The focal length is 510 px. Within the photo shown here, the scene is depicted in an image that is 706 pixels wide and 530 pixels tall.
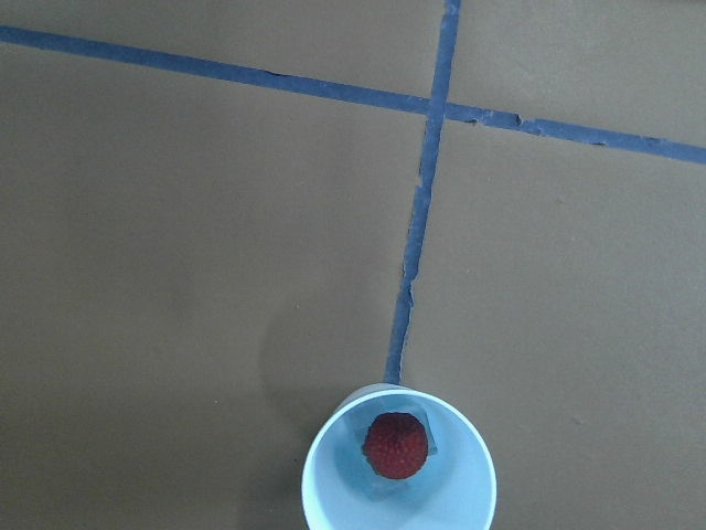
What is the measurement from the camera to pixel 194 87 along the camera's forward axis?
298mm

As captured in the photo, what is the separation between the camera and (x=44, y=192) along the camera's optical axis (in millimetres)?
292

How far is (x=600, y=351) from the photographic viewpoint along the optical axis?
0.293 m

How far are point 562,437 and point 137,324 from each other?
24.8 cm

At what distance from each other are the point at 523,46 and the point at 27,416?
0.354 meters

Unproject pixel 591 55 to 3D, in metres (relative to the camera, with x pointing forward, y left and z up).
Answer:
(0.304, -0.142, 0.126)

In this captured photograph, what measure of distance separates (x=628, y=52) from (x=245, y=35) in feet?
0.746

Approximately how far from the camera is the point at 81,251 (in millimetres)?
290

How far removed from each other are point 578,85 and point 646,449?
21.4cm

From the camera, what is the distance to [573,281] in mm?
295

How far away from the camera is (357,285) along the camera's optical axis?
293mm

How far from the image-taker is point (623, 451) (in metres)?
0.290

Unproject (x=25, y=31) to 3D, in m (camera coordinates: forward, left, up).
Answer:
(0.298, 0.191, 0.138)

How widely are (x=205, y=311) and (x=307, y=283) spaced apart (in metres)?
0.059

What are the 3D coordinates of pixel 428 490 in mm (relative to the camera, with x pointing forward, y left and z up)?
(266, -39, -115)

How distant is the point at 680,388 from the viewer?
0.960 feet

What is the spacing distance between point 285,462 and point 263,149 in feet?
0.581

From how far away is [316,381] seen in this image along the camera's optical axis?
0.946 feet

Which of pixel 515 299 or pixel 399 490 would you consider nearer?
pixel 399 490
